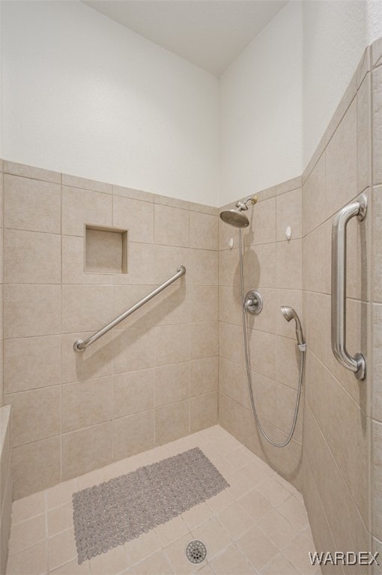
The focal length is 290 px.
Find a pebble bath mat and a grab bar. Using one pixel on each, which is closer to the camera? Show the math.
Pebble bath mat: pixel (141, 501), depth ≈ 125.1 cm
Grab bar: pixel (341, 287), depth ≈ 68.8 cm
Compare the depths: 68.8 < 125.1
Closer: grab bar
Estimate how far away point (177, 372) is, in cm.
168.0
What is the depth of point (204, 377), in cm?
179.0
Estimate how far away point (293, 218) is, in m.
1.354
